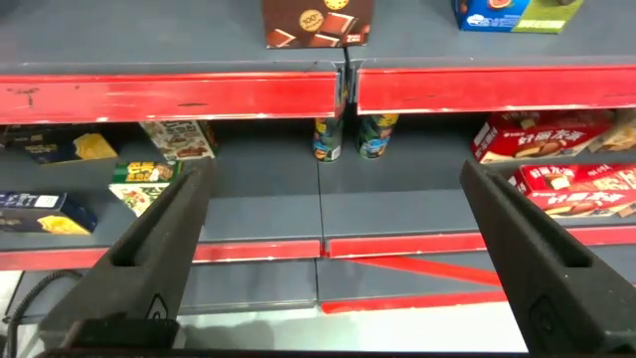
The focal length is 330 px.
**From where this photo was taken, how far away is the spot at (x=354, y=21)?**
11.1in.

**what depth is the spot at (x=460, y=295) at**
34.1in.

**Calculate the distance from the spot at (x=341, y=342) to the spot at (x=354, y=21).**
31.5in.

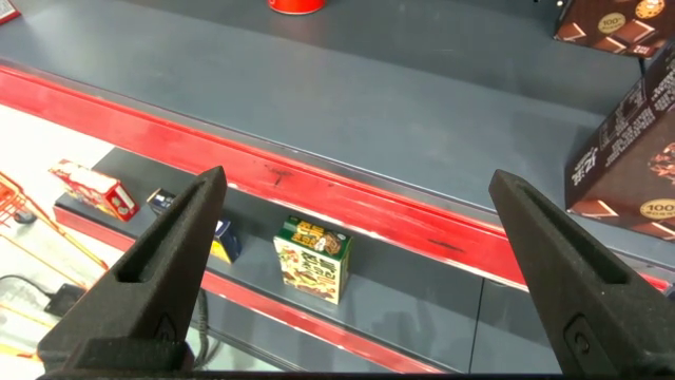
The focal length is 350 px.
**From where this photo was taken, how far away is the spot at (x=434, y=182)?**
10.4in.

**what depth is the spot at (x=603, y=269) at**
3.2in.

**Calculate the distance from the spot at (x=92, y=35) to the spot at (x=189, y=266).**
15.5in.

